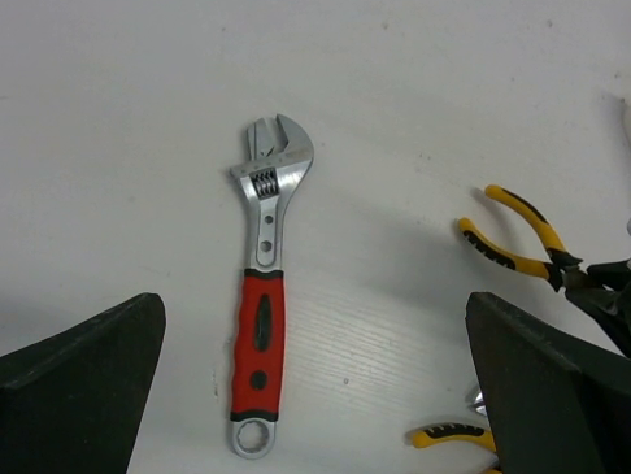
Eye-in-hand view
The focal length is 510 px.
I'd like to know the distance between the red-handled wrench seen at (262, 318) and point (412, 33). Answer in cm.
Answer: approx 29.1 centimetres
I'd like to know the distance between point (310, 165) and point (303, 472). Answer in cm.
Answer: approx 23.1 centimetres
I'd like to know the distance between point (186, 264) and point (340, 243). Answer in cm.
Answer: approx 11.9 centimetres
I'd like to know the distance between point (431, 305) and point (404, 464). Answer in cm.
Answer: approx 12.4 centimetres
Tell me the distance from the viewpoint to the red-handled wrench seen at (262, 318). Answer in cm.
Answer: 36.2 centimetres or so.
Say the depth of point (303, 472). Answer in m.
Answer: It's 0.361 metres away.
